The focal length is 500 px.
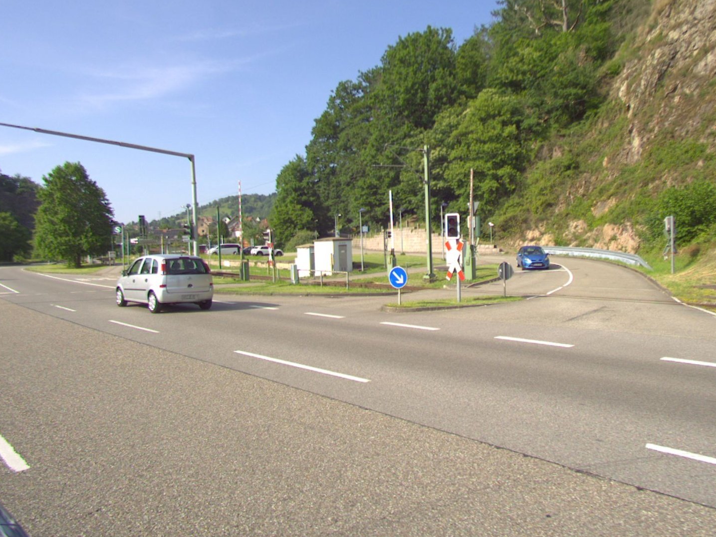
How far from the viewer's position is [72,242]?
71.7m

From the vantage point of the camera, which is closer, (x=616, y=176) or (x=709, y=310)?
(x=709, y=310)

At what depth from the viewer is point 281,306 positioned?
14.8 metres

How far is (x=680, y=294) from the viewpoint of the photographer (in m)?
17.1

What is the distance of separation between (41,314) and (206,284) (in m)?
3.91

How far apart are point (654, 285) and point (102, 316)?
20.3 meters

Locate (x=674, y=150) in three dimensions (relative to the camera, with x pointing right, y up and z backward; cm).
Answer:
(2445, 886, -3722)

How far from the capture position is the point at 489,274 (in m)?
27.6

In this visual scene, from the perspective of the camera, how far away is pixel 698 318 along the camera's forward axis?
11.4 m

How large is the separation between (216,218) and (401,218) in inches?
1169

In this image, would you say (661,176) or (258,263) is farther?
(258,263)

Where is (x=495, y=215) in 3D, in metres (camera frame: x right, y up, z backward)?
(14.94, 5.60, -53.02)

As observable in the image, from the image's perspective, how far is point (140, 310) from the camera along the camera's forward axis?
1374 centimetres

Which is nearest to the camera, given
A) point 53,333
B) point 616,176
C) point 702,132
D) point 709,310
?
point 53,333

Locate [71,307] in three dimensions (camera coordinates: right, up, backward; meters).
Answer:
(-8.03, -1.06, -14.39)

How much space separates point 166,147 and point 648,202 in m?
33.4

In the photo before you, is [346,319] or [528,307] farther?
[528,307]

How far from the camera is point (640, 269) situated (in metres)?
26.8

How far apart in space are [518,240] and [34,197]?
74908 millimetres

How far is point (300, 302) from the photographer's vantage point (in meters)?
16.1

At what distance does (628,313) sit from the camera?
483 inches

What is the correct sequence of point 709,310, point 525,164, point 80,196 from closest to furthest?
point 709,310 < point 525,164 < point 80,196

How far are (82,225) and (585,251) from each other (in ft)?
222
